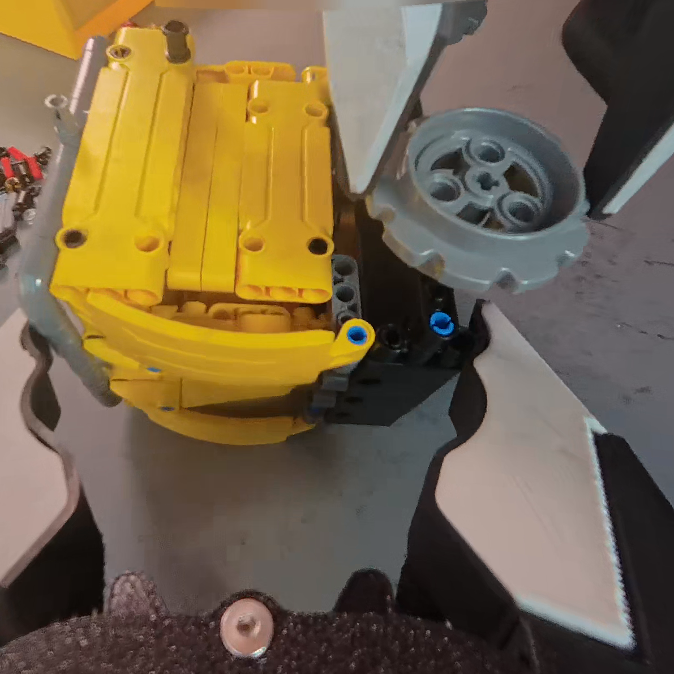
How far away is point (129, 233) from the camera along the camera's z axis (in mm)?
96

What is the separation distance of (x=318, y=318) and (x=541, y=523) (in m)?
0.061

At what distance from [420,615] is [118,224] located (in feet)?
0.477

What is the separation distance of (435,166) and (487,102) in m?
0.213

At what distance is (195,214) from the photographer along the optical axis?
108mm

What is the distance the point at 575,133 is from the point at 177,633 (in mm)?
288

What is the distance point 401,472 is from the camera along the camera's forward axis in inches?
6.68

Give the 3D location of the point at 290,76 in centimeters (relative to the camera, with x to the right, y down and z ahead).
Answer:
(-1.6, -8.2, 14.2)

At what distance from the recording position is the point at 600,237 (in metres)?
0.228

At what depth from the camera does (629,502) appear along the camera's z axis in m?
0.080

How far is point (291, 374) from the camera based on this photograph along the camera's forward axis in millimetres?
109

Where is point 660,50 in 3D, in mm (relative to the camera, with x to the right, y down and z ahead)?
(48, -44, 79)

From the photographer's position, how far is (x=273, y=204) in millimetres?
113

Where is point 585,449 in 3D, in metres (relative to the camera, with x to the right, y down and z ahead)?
(0.042, 0.020, 0.089)

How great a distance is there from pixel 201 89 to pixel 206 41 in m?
0.205

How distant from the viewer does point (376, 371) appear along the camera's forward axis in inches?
4.64

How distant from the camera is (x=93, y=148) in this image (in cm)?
10.4
